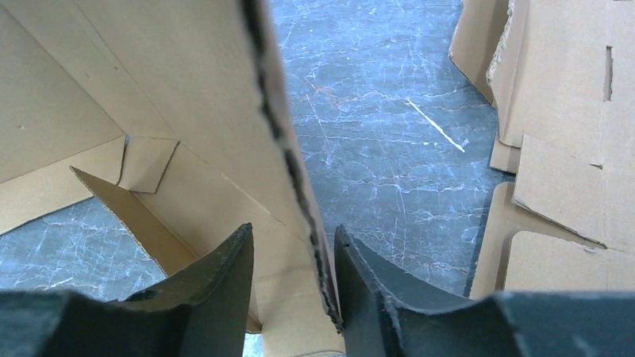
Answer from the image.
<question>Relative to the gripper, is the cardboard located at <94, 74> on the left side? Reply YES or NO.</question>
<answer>YES</answer>
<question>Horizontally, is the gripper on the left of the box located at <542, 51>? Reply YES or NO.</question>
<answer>YES</answer>
